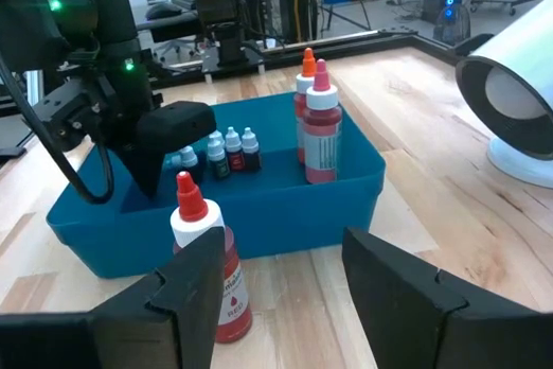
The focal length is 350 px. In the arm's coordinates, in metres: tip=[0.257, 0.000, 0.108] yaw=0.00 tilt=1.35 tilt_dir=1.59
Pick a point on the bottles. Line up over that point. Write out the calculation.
Bottles: pixel (234, 158)
Spot straight below the gripper: below the picture
Error right in the picture: about -0.041 m
Error up in the picture: about 0.252 m
Picture right, in the arm's axes = (cos(yaw), sin(yaw)) = (cos(0.00), sin(0.00)) = (1.000, 0.000)
Picture up, in the arm's axes = (-sin(yaw), cos(yaw)) = (0.000, 1.000)
Move = error right * picture right + error up * picture up = -0.041 * (1.000, 0.000) + 0.252 * (0.000, 1.000) = (-0.041, 0.252) m
New position = tip + move = (0.257, 0.000) + (-0.041, 0.252) = (0.216, 0.252) m
Distance to move = sqrt((-0.041)^2 + 0.252^2) = 0.255 m
Lined up already (within 0.02 m)? 0.255 >= 0.02, so no
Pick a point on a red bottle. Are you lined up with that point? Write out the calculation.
Red bottle: pixel (234, 301)
Spot straight below the gripper: below the picture
Error right in the picture: about -0.031 m
Error up in the picture: about 0.051 m
Picture right, in the arm's axes = (cos(yaw), sin(yaw)) = (cos(0.00), sin(0.00)) = (1.000, 0.000)
Picture up, in the arm's axes = (-sin(yaw), cos(yaw)) = (0.000, 1.000)
Move = error right * picture right + error up * picture up = -0.031 * (1.000, 0.000) + 0.051 * (0.000, 1.000) = (-0.031, 0.051) m
New position = tip + move = (0.257, 0.000) + (-0.031, 0.051) = (0.226, 0.051) m
Distance to move = sqrt((-0.031)^2 + 0.051^2) = 0.060 m
Lined up (within 0.02 m)? 0.060 >= 0.02, so no
